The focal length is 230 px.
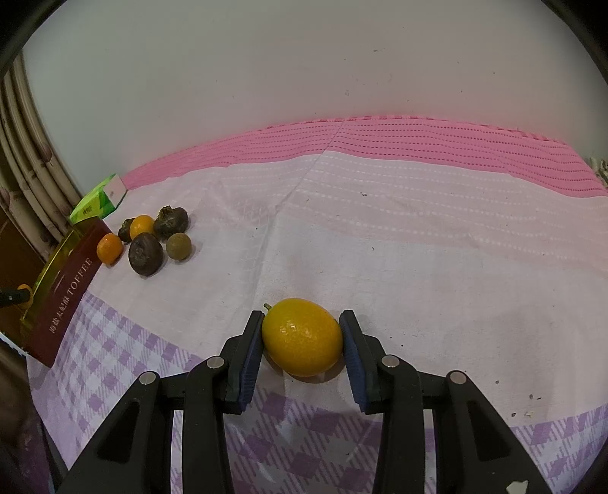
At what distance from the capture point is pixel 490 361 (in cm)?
8.5

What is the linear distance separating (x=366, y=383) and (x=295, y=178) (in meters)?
0.208

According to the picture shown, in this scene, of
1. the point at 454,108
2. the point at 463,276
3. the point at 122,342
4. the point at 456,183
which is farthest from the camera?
the point at 454,108

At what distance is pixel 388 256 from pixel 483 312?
73 mm

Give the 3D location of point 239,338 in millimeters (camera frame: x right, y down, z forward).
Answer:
(-27, 35, 95)

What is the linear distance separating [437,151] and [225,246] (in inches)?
10.07

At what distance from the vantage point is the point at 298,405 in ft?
0.327

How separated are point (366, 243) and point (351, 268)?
0.079 feet

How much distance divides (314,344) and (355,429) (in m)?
0.049

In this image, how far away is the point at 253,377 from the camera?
8.2cm

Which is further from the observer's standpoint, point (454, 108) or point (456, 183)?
point (454, 108)

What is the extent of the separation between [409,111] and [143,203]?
46.9 cm

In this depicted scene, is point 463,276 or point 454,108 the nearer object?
point 463,276

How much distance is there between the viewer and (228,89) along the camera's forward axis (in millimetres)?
345

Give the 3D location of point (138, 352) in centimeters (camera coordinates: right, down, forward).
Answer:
(-12.8, 7.3, 13.8)

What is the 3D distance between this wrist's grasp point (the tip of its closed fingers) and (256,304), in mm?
32

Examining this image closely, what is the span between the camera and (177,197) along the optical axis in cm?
29.1

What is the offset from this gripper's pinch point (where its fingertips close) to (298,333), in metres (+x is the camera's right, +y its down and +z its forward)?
(-0.003, -0.005, -0.034)

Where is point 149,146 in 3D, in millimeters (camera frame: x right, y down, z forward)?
(-418, -303, 483)

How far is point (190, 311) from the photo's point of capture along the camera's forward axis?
15.4cm

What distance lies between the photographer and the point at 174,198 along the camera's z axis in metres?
0.293

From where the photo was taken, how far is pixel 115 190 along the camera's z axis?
1.229 ft

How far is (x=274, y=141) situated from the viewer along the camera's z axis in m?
0.332

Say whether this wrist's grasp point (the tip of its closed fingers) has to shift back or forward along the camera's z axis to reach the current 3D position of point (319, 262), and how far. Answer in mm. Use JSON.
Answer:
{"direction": "forward", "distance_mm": 23}

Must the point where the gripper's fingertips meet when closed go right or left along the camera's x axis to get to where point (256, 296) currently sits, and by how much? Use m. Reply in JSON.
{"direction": "left", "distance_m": 0.030}

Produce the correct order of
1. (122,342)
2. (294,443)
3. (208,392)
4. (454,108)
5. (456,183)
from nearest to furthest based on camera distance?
(208,392)
(294,443)
(122,342)
(456,183)
(454,108)

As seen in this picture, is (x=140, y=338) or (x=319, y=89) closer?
(x=140, y=338)
